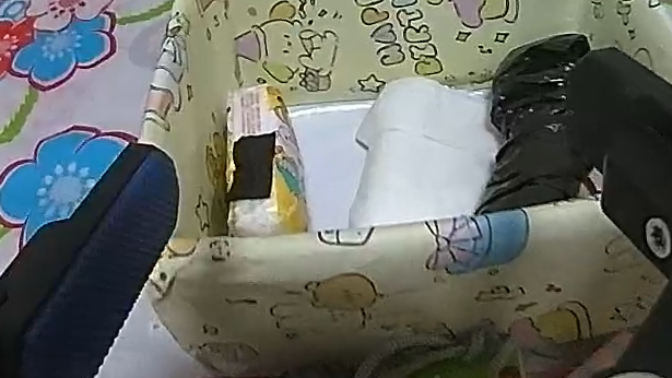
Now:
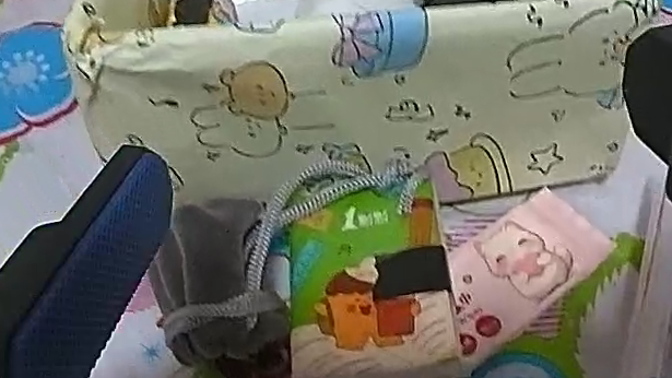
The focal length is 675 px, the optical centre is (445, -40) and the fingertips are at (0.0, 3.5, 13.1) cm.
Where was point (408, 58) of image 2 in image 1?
[504, 257]
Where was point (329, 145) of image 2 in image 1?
[414, 324]
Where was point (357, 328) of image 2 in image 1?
out of view
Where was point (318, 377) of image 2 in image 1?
out of view
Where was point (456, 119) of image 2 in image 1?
[546, 294]
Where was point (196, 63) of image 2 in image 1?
[277, 276]
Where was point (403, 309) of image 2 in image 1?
out of view
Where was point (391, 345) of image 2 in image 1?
out of view
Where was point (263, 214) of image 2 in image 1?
out of view
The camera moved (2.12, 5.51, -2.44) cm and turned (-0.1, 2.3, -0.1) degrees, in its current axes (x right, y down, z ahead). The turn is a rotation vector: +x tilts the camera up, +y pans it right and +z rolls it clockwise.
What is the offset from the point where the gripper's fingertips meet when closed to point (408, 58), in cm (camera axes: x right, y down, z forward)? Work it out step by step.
Same point in image 1: (504, 257)
Lens distortion: too large to triangulate
Depth by eye ≈ 20.6 cm
Right of the camera = (x − centre x) × depth / focal length = (408 − 445) × 20.6 / 675 = -1.1 cm
Down from the camera = (y − centre y) × depth / focal length = (58 − (-40)) × 20.6 / 675 = 3.0 cm
From the fingertips = (right, down, depth) − fingertips = (-1.1, 3.0, 20.6) − (0.0, 3.5, 13.1) = (-1.1, -0.5, 7.5) cm
Between the fingers? no
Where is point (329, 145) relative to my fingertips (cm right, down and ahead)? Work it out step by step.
Same point in image 1: (414, 324)
Lens distortion: too large to triangulate
Depth by eye ≈ 22.1 cm
Right of the camera ≈ -4.0 cm
Down from the camera ≈ 6.3 cm
From the fingertips = (right, down, depth) − fingertips = (-4.0, 6.3, 22.1) − (0.0, 3.5, 13.1) = (-4.0, 2.8, 9.0) cm
Between the fingers? no
